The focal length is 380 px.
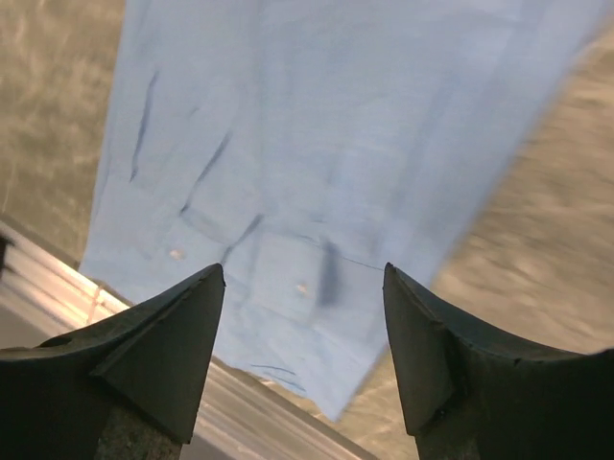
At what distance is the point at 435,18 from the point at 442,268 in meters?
0.15

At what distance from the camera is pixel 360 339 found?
0.921 ft

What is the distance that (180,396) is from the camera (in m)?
0.10

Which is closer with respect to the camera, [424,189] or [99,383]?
[99,383]

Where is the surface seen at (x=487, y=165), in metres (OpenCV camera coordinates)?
(0.104, -0.038, 0.226)

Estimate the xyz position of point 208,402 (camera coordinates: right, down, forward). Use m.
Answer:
(-0.099, 0.164, 0.350)

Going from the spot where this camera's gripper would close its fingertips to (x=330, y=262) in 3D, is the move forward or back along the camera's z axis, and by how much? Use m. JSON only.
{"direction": "forward", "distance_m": 0.123}

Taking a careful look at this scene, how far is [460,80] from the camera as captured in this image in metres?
0.20

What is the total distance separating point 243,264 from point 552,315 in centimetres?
21.8

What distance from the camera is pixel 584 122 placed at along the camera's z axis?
208 millimetres

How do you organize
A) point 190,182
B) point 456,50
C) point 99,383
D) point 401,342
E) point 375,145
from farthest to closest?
point 190,182
point 375,145
point 456,50
point 401,342
point 99,383

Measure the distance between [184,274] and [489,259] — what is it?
0.23 meters

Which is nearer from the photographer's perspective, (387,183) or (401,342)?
(401,342)

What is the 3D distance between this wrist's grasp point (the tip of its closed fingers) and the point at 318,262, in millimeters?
126

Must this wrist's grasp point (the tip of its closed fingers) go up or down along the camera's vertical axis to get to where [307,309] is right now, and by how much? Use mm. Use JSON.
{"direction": "down", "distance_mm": 44}

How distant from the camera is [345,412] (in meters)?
0.31

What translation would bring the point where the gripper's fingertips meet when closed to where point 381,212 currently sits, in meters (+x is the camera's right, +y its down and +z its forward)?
(0.050, -0.029, 0.104)

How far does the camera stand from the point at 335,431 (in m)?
0.32

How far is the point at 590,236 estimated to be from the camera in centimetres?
22.6

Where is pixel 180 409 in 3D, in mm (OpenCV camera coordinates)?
(-37, 51, 104)

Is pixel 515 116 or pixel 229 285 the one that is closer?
pixel 515 116

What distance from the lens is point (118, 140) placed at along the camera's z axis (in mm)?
286

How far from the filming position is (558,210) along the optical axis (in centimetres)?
22.5

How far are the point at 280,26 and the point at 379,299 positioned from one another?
188 millimetres

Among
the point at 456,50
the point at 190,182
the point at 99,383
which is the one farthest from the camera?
the point at 190,182

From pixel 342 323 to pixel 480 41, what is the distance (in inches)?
7.95

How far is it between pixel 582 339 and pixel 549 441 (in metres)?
0.25
